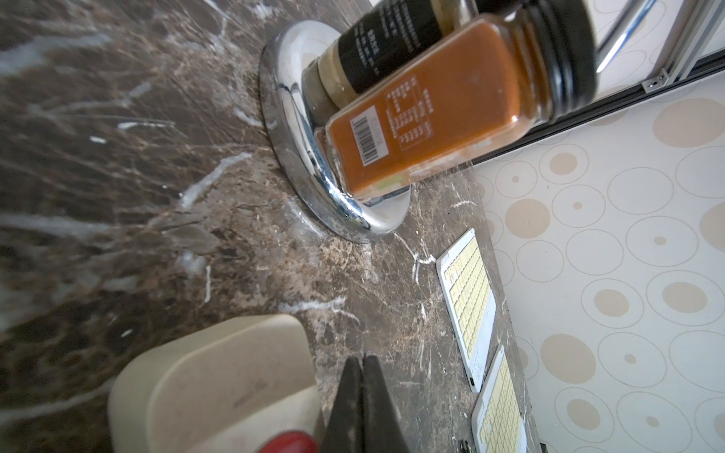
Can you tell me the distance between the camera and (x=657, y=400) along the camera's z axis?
1.726ft

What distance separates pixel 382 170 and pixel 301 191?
4.7 centimetres

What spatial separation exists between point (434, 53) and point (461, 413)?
0.29 metres

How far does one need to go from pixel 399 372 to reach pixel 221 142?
0.17m

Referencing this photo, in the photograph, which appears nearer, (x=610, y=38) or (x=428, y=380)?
(x=610, y=38)

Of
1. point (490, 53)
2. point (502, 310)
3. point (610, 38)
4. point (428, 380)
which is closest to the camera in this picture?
point (490, 53)

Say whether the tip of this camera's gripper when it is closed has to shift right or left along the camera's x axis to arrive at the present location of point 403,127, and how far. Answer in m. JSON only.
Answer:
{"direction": "right", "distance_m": 0.019}

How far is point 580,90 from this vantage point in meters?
0.09

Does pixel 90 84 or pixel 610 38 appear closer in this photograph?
pixel 90 84

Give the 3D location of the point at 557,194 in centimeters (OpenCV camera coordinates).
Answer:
(53.1, -8.0, 67.8)

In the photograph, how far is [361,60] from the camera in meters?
0.13

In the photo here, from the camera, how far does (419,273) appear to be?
24.9 cm

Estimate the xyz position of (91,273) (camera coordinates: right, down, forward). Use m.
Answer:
(-0.075, 0.012, 0.071)

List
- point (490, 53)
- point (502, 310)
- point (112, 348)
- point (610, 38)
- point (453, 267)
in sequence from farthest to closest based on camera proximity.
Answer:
point (502, 310) → point (453, 267) → point (610, 38) → point (490, 53) → point (112, 348)

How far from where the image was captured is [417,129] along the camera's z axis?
10.8 cm

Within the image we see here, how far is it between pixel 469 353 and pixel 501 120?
277 millimetres

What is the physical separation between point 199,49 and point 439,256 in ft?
0.93

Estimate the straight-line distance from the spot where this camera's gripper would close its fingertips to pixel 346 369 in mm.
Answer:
13

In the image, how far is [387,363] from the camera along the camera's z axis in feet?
0.57

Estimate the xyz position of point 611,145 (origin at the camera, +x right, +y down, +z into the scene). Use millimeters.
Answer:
(626, -187, 628)

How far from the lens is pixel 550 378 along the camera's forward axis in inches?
24.78

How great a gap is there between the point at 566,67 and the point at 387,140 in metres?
0.07

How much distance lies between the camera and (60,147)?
7.2 cm

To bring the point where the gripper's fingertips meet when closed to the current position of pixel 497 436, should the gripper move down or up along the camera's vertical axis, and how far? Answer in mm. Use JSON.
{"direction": "down", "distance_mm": 192}

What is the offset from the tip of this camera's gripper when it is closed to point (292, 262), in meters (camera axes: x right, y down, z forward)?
(-0.034, -0.033, 0.033)

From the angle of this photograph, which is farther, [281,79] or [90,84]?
[281,79]

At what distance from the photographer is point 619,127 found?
624mm
